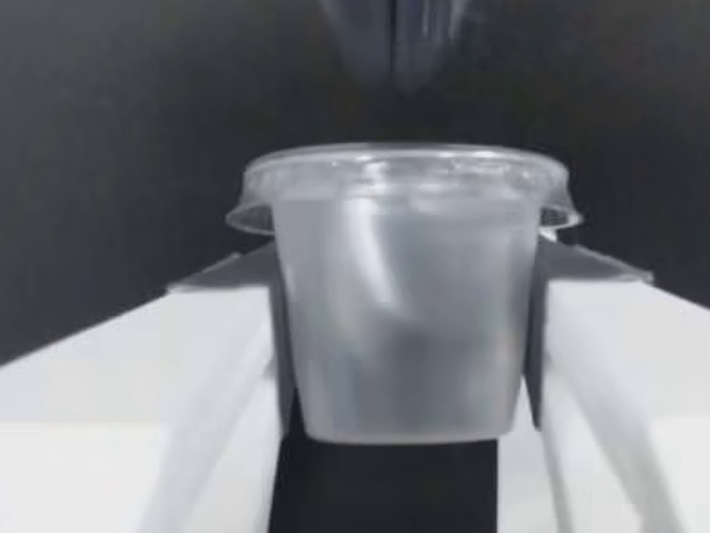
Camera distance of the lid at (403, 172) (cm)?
10.2 cm or so.
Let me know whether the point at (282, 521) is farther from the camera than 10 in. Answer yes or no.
no
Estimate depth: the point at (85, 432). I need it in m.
0.068 m or so.
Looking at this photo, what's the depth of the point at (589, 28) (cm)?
It's 15.3 cm away.
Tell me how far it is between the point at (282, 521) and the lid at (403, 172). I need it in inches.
2.2 in
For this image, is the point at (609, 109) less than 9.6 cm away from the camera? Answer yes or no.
no
